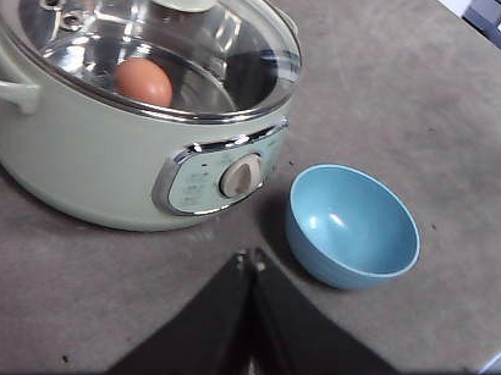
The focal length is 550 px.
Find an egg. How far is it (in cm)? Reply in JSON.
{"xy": [143, 83], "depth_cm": 45.6}
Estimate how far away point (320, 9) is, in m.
0.869
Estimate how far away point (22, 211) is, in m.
0.425
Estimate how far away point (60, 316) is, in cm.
37.7
